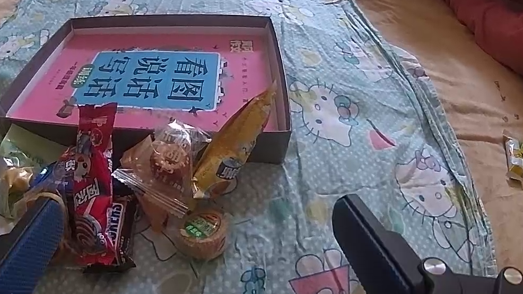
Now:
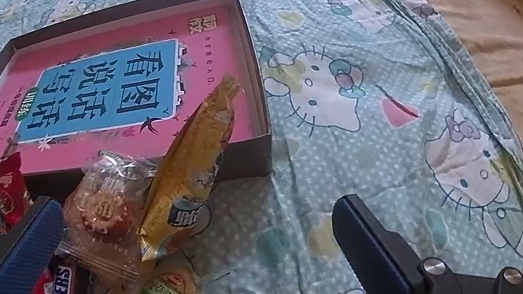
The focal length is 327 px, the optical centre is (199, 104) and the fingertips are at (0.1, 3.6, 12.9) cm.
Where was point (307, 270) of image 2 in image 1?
[303, 228]
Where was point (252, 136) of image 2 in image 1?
[278, 130]
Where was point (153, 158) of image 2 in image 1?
[207, 131]
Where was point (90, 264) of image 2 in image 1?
[150, 196]
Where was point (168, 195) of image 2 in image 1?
[218, 156]
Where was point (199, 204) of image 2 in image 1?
[240, 165]
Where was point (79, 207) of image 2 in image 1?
[155, 151]
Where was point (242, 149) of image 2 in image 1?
[270, 138]
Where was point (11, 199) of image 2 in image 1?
[101, 135]
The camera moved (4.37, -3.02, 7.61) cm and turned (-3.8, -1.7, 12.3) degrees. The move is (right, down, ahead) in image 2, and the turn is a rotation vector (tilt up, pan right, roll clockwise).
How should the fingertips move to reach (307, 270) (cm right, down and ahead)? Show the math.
In image 1: (303, 228)
Lens distortion: too large to triangulate
Estimated depth ≈ 15.3 cm
Right of the camera ≈ 5.8 cm
Down from the camera ≈ 8.9 cm
Offset = (right, down, depth) - fingertips = (5.8, 8.9, 15.3) - (0.1, 3.6, 12.9) = (5.7, 5.3, 2.4) cm
Is that point where the fingertips would close? no
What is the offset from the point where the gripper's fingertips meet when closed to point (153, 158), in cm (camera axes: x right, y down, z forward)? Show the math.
In image 1: (207, 131)
Lens distortion: small
With the camera's turn undone = (207, 131) rotated by (3.8, 1.7, -12.3) degrees = (220, 106)
Shift in x = 220 - 153 = 67 px
Pixels from centre = 220 - 199 = 21 px
Depth = (focal length * move right - pixels from centre * move ahead) / shift = (327 * 4.37 - 21 * 7.61) / 67 = (1428.99 - 159.81) / 67 = 1269.18 / 67 = 18.9 cm
Right of the camera = (x - centre x) * depth / focal length = (153 - 199) * 18.9 / 327 = -2.7 cm
Down from the camera = (y - centre y) * depth / focal length = (158 - 104) * 18.9 / 327 = 3.1 cm
Offset = (right, down, depth) - fingertips = (-2.7, 3.1, 18.9) - (0.1, 3.6, 12.9) = (-2.8, -0.5, 6.0) cm
Is that point where the fingertips would close? no
